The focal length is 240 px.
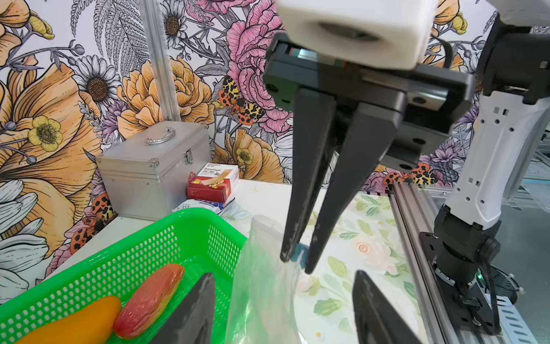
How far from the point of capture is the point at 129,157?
23.12 inches

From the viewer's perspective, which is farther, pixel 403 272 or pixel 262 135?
pixel 262 135

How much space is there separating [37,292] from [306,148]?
470 mm

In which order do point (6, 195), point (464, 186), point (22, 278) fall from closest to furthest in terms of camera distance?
point (464, 186) < point (6, 195) < point (22, 278)

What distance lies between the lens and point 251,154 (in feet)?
2.74

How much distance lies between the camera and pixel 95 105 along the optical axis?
581 mm

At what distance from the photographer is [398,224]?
614mm

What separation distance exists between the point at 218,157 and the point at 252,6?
464 mm

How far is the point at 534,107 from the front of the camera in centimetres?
28.2

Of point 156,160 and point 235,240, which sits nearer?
point 235,240

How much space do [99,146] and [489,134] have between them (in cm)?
77.8

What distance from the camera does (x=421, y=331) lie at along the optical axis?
0.41 m

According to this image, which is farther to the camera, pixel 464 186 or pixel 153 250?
pixel 153 250

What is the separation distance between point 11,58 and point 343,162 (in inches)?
23.55

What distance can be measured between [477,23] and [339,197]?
0.70 meters

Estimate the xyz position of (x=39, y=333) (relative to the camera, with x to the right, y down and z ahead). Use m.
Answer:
(-0.318, 0.203, 0.368)

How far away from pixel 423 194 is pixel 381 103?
703 mm

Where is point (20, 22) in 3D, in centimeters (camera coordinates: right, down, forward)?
(-44.4, -24.7, 42.6)

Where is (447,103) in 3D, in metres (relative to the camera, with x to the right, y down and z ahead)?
(0.085, -0.032, 0.113)

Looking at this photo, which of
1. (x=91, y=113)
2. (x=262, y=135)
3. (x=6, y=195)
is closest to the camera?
(x=6, y=195)

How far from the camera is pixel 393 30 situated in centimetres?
4.8

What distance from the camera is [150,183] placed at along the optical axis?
0.60 m

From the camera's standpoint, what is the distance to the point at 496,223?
39.0cm
